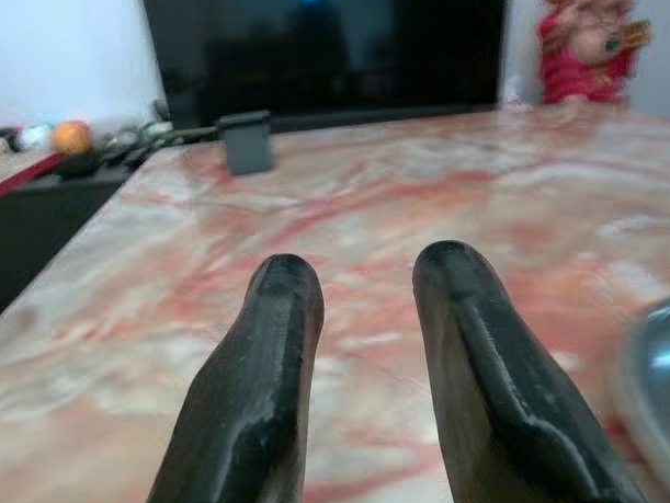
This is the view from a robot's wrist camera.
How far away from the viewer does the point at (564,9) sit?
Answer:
roughly 129.9 cm
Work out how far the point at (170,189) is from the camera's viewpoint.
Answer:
roughly 61.1 cm
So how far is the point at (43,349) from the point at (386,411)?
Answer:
roughly 24.5 cm
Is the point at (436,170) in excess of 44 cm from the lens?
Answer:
yep
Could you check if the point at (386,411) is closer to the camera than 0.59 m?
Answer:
yep
